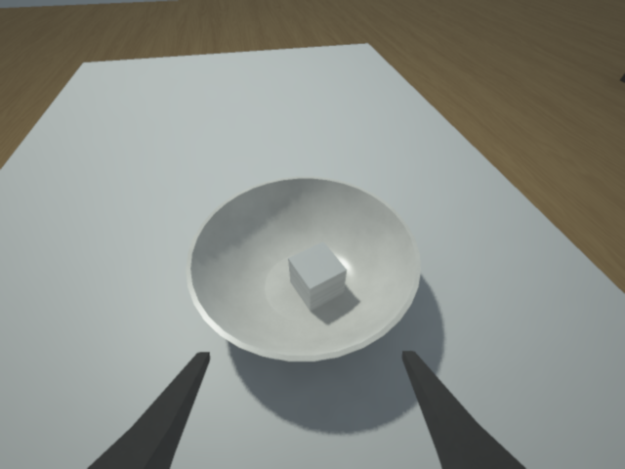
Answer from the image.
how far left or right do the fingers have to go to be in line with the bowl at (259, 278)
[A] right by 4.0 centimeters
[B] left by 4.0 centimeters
B
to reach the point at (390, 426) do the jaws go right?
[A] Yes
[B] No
A
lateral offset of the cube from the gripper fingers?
right by 0.7 centimeters
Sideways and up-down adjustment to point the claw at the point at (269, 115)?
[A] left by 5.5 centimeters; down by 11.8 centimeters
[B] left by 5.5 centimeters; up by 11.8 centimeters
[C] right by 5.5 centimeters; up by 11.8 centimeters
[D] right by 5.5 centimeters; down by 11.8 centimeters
B
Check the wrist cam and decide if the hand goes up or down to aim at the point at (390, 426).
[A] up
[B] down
B
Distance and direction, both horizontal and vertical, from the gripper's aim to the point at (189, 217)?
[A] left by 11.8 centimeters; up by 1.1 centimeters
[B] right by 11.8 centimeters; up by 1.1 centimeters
A
